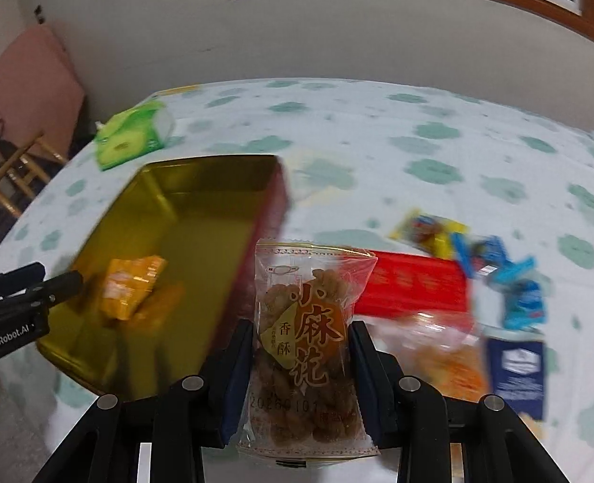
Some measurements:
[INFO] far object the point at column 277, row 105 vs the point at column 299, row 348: point at column 277, row 105
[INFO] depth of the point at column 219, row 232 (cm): 27.8
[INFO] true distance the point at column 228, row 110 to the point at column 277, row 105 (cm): 9.0
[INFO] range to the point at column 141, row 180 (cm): 29.6
